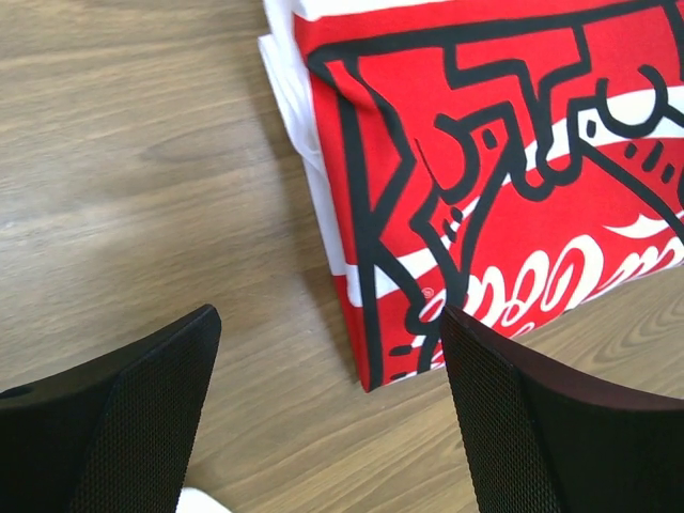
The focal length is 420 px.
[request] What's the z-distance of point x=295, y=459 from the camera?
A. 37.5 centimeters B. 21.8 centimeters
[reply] B
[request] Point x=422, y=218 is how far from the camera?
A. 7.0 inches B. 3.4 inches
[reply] A
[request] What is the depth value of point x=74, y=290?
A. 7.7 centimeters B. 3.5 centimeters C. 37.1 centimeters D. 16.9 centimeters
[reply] D
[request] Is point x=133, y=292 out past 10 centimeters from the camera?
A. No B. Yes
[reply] B
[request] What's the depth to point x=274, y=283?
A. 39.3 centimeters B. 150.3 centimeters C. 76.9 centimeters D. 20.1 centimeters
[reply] D
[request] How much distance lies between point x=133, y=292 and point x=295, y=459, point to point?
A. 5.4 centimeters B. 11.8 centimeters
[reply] B
